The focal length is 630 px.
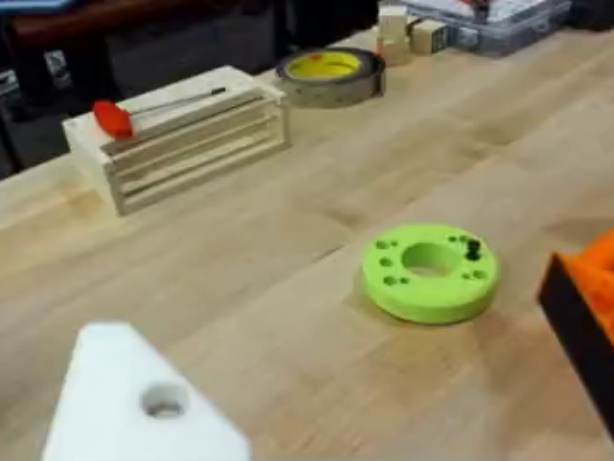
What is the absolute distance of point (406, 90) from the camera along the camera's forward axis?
69.0cm

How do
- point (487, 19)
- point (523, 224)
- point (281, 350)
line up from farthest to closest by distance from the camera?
point (487, 19)
point (523, 224)
point (281, 350)

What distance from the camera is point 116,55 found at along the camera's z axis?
3296 millimetres

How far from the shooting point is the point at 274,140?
60.1 centimetres

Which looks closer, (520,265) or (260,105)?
(520,265)

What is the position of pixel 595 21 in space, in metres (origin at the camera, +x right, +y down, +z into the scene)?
(0.334, -0.243, 0.772)

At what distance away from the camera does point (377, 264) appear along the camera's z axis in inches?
16.92

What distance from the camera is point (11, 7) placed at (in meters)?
1.40

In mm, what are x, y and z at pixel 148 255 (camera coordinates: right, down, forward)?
(-125, 20, 484)

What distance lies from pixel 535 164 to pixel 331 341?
267 millimetres

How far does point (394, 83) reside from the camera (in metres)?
0.71

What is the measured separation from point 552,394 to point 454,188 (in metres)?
0.21

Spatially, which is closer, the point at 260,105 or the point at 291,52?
the point at 260,105

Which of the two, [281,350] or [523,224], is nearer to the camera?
[281,350]

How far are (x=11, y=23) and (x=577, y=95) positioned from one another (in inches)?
48.57

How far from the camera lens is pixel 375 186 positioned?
1.782 feet

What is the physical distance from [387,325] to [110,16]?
1225 mm

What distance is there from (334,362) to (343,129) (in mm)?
306

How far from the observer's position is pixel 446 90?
0.68 metres

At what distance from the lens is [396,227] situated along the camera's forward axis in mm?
493

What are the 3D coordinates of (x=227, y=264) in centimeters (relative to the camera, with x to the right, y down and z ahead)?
(-6.0, 2.5, 47.0)

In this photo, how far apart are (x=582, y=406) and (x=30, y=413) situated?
317 mm

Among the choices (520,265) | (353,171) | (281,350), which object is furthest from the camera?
(353,171)
